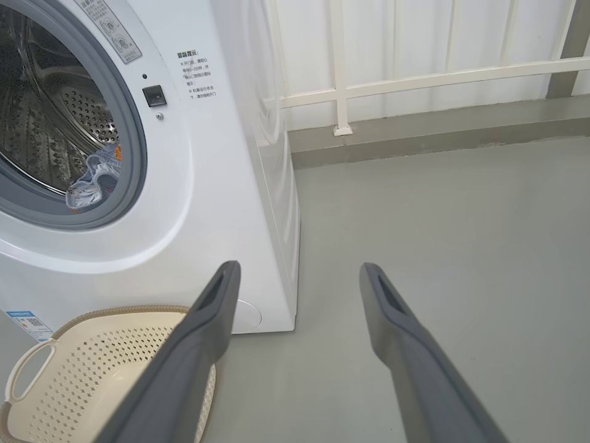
**Find how much deeper the point at x=356, y=68 is than the point at x=88, y=64 in this image.
1) 2.529 metres
2) 0.723 metres
3) 1.352 metres**
2) 0.723 metres

**What's farther from the viewpoint: the point at x=407, y=153 or the point at x=522, y=239?
1) the point at x=522, y=239
2) the point at x=407, y=153**
2) the point at x=407, y=153

**Report the depth value at the point at x=306, y=150.
1) 4.209 metres
2) 2.082 metres
3) 8.509 metres
4) 1.030 metres**
4) 1.030 metres

**What's the 3D distance the point at x=558, y=147 to the point at x=341, y=380?
1) 0.323 metres
2) 0.564 metres
3) 0.986 metres**
3) 0.986 metres

**Hey, which is nearer the camera, the point at x=341, y=380 or the point at x=558, y=147?
1) the point at x=558, y=147
2) the point at x=341, y=380**
2) the point at x=341, y=380

**How much is the distance from the point at x=88, y=64 to the point at x=522, y=239?
1) 0.804 metres
2) 1.458 metres**
1) 0.804 metres

